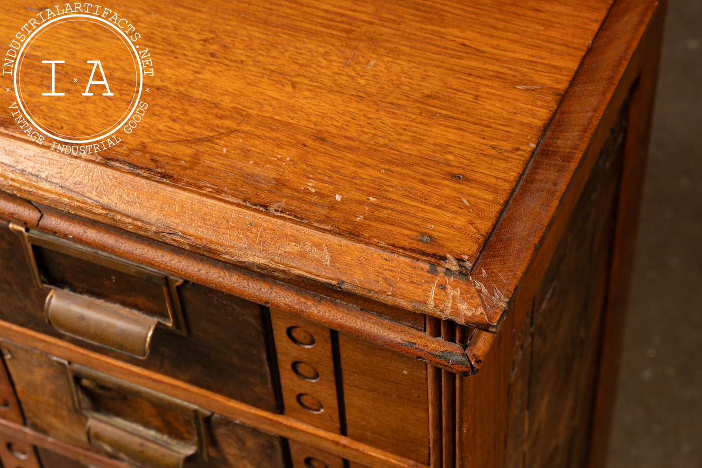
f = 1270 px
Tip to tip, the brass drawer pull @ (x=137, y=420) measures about 0.086 meters.
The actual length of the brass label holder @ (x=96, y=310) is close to 0.089 meters.
